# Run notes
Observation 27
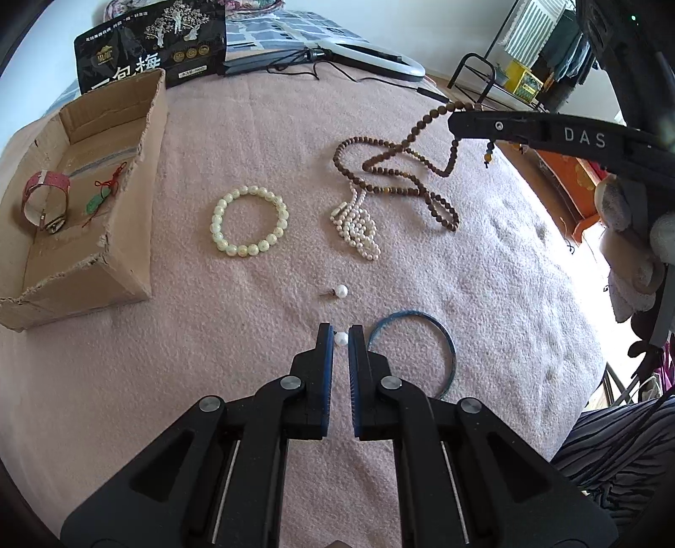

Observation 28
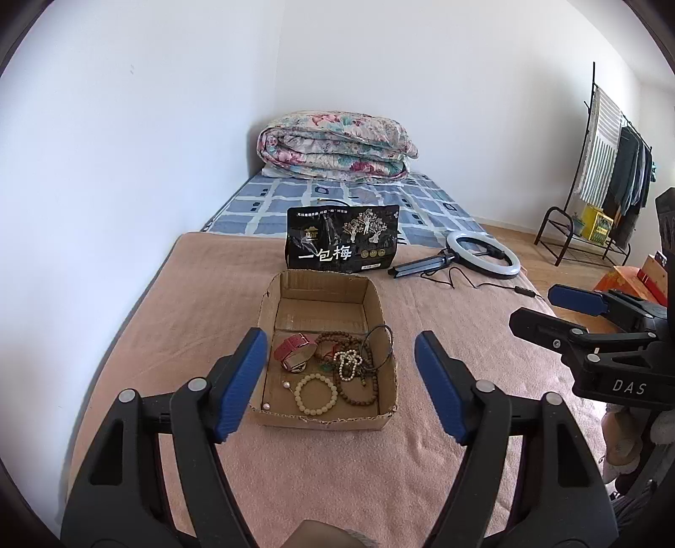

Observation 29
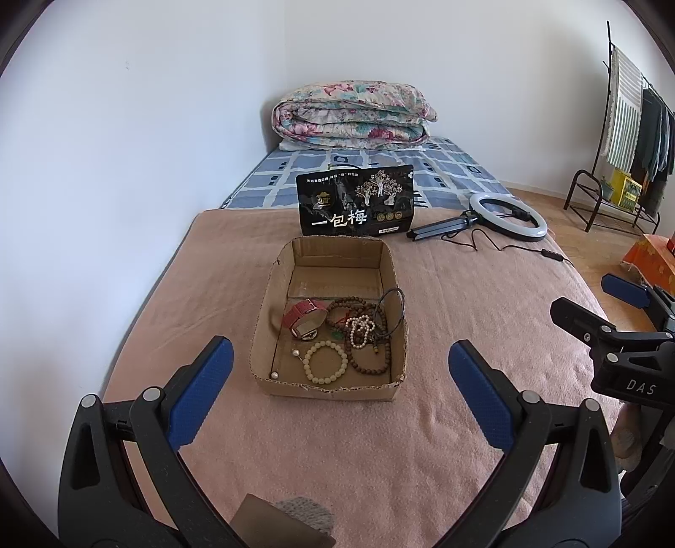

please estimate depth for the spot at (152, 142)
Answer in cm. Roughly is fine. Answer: It's about 39 centimeters away.
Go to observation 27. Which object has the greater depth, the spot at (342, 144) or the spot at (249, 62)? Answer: The spot at (249, 62), it's more distant.
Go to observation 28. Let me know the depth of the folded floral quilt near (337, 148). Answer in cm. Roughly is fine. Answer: About 110 centimeters.
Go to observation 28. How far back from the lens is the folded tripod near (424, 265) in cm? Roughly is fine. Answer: Its depth is about 58 centimeters.
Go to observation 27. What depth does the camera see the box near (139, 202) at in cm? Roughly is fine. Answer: Depth: 12 centimeters.
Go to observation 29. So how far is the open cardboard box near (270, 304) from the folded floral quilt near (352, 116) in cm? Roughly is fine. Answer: I'd say 99 centimeters.
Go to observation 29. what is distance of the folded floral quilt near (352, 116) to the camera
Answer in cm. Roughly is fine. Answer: Maybe 102 centimeters.
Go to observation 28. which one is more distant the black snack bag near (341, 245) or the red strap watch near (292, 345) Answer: The black snack bag is further.
